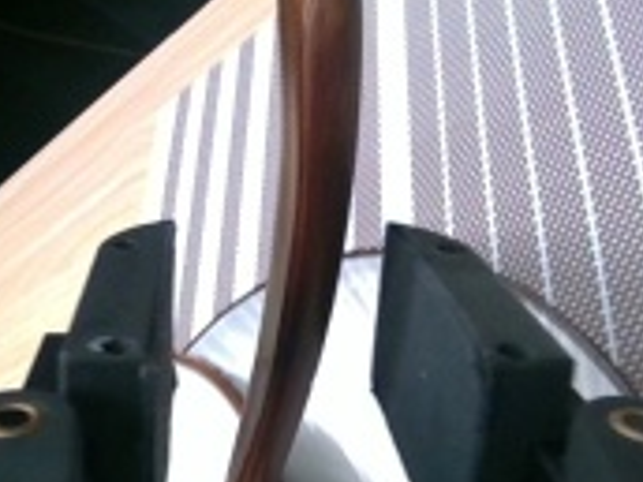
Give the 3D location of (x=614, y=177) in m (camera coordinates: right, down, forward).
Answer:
(0.065, -0.015, 0.196)

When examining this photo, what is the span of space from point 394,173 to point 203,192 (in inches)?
4.22

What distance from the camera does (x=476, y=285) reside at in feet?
0.294

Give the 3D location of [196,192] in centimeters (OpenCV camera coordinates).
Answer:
(-5.3, -2.0, 33.7)

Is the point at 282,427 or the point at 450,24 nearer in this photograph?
the point at 282,427

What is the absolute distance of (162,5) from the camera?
5.075 feet

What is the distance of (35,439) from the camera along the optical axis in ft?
0.210

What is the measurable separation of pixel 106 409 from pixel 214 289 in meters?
0.224

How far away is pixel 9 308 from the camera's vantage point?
1.446 ft

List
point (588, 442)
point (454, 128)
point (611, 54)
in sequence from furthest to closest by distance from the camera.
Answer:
point (454, 128) → point (611, 54) → point (588, 442)

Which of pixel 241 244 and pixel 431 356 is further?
pixel 241 244

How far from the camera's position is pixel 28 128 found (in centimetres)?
159.8

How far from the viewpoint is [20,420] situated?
6.9 cm

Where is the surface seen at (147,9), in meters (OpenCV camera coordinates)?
(-0.338, -0.451, 1.540)

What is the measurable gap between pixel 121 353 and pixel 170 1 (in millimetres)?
1572

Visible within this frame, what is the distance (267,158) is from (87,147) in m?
0.184

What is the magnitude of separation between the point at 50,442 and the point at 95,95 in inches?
64.32

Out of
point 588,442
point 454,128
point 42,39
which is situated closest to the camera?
point 588,442

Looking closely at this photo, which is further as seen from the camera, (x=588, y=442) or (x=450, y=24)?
(x=450, y=24)

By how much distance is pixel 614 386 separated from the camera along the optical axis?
12.5 centimetres

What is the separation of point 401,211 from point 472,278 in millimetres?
151

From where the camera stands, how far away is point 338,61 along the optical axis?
7.4 centimetres

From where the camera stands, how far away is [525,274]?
203 millimetres
